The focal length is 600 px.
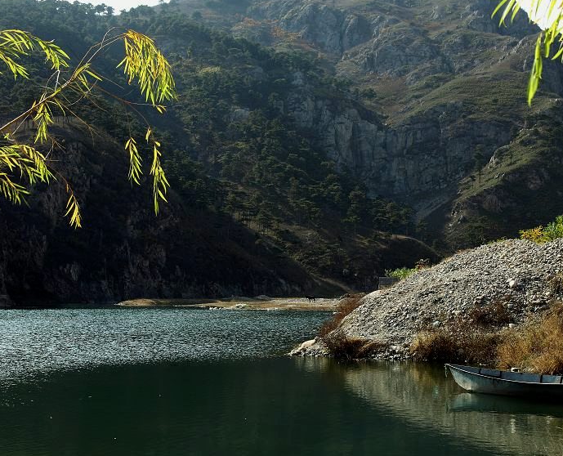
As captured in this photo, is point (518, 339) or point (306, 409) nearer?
point (306, 409)

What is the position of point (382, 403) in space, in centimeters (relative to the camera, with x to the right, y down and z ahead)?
(410, 710, 2389)

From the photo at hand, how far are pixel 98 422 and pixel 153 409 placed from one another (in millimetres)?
2862

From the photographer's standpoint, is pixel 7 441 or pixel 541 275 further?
pixel 541 275

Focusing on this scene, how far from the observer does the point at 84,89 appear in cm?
813

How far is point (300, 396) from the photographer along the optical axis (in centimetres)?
2537

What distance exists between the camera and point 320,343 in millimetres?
38624

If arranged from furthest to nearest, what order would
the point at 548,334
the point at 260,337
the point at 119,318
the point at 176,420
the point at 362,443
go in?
the point at 119,318 → the point at 260,337 → the point at 548,334 → the point at 176,420 → the point at 362,443

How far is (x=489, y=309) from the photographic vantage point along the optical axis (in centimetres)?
3291

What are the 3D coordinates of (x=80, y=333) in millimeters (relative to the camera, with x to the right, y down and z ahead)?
(-17980, 9388, 52823)

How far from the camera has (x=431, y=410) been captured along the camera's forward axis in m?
22.6

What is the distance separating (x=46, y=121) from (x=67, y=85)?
2.56 feet

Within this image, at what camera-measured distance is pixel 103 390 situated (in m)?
27.2

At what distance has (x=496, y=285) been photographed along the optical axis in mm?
34254

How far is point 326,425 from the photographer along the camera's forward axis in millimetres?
20322

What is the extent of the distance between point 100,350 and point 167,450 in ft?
83.5

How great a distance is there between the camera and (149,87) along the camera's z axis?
8.63 meters

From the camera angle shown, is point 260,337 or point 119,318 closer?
point 260,337

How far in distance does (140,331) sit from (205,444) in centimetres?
3891

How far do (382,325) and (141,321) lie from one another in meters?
36.8

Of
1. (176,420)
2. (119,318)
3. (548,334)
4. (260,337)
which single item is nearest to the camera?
(176,420)

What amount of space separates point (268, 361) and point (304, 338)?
42.8ft

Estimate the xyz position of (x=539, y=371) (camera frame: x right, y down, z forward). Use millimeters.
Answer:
(11276, 6269, 25938)
